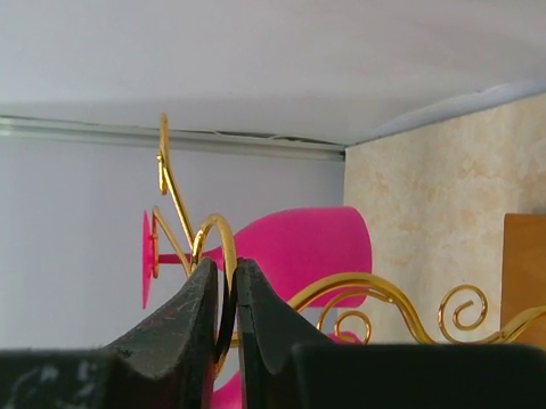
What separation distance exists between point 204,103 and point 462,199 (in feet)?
1.15

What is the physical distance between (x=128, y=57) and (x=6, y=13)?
118 mm

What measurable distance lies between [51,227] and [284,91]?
481mm

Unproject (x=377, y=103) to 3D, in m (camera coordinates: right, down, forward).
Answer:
(0.131, -0.128, 0.573)

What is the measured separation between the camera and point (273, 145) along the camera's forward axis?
841 millimetres

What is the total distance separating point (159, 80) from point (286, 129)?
0.981 ft

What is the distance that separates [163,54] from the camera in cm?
42.5

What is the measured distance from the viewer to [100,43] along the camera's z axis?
15.76 inches

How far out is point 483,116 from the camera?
1.624 ft

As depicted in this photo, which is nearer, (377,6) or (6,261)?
(377,6)

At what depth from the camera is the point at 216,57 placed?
435 mm

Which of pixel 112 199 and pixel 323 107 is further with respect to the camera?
pixel 112 199

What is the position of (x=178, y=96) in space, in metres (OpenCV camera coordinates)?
(-0.124, -0.141, 0.575)

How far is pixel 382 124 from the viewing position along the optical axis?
0.69 m

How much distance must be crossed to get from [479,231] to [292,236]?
0.836 feet

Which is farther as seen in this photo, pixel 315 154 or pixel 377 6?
pixel 315 154

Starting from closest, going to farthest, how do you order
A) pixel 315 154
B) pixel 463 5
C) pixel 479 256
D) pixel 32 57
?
pixel 463 5 < pixel 32 57 < pixel 479 256 < pixel 315 154

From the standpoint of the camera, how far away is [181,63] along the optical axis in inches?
17.75

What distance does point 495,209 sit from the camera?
0.47 metres

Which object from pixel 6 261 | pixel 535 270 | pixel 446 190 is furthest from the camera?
pixel 6 261

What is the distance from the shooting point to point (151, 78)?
0.50 m

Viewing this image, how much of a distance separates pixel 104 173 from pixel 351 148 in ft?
1.45

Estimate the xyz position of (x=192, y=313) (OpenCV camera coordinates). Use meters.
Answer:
(-0.017, 0.023, 0.094)
